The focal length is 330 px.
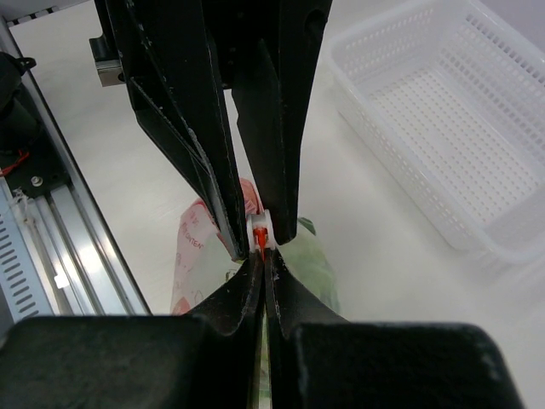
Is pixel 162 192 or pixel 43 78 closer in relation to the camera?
pixel 162 192

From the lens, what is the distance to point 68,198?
1.436 feet

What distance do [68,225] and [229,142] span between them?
401 mm

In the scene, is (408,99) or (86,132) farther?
(408,99)

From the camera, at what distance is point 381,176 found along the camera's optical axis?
0.472 meters

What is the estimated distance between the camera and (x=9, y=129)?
0.412m

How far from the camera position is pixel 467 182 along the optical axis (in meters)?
0.471

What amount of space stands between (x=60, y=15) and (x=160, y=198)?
15.78 inches

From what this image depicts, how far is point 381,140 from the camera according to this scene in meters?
0.423

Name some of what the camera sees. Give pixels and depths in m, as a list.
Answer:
- slider (261,227): 0.130 m

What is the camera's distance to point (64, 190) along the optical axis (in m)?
0.442

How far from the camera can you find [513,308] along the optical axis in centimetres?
40.9

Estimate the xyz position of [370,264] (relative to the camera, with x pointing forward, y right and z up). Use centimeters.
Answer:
(42.2, 12.5, -7.2)

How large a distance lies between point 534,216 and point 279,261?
436 millimetres

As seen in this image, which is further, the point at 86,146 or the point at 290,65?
the point at 86,146

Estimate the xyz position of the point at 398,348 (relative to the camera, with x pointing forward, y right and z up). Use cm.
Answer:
(3.2, 1.2, -1.4)

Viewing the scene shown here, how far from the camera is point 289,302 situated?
0.280 ft

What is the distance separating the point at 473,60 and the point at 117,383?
615 millimetres
